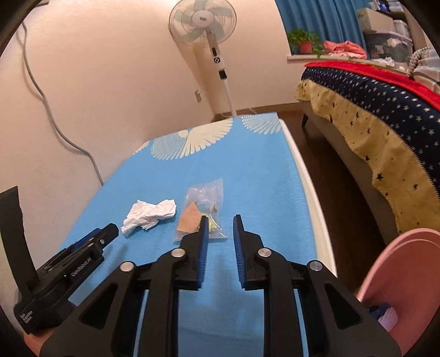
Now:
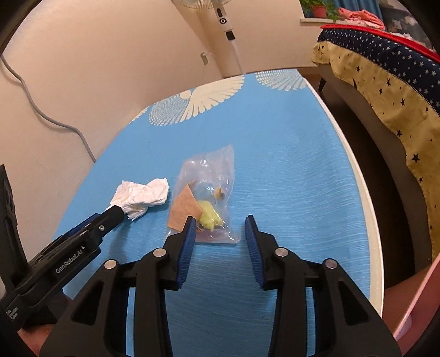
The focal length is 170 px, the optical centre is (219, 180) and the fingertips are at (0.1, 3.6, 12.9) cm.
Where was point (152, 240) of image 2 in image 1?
[162, 245]
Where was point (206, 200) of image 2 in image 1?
[205, 213]
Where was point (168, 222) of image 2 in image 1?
[178, 229]
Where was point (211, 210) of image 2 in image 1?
[210, 217]
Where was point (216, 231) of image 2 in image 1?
[210, 233]
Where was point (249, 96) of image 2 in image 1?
[235, 138]
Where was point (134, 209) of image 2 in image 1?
[147, 222]
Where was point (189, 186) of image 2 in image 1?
[194, 203]
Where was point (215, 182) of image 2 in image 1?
[211, 201]
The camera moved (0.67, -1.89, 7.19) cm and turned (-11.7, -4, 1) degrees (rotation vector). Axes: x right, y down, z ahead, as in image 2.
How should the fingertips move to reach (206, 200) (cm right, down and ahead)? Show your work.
Match in image 1: (205, 213)
Lens distortion: small
With the camera's turn undone = (205, 213) rotated by (11.7, 4, -1) degrees = (217, 178)
Disparity in y = 178 - 200 = -22 px
Pixels from centre = 178 - 180 = -2 px
Depth = (focal length × move down - pixels from centre × move ahead) / disparity = (170 × (-1.89) - (-2) × 7.19) / (-22) = (-321.3 - (-14.38)) / (-22) = -306.92 / (-22) = 14.0 cm
Right of the camera = (x - centre x) × depth / focal length = (206 - 219) × 14.0 / 170 = -1.1 cm
Down from the camera = (y - centre y) × depth / focal length = (200 - 180) × 14.0 / 170 = 1.6 cm
Offset = (right, down, depth) - fingertips = (-1.1, 1.6, 14.0) - (0.1, 3.6, 12.9) = (-1.2, -2.0, 1.1) cm
Between the fingers? no
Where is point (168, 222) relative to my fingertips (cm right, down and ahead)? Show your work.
Match in image 1: (178, 229)
Lens distortion: small
With the camera's turn undone = (178, 229) rotated by (11.7, 4, -1) degrees = (192, 193)
Disparity in y = 193 - 222 = -29 px
Pixels from centre = 193 - 180 = 13 px
Depth = (focal length × move down - pixels from centre × move ahead) / disparity = (170 × (-1.89) - 13 × 7.19) / (-29) = (-321.3 - 93.47) / (-29) = -414.77 / (-29) = 14.3 cm
Right of the camera ≈ -4.6 cm
Down from the camera ≈ 3.8 cm
Offset = (right, down, depth) - fingertips = (-4.6, 3.8, 14.3) - (0.1, 3.6, 12.9) = (-4.7, 0.2, 1.4) cm
Between the fingers? maybe
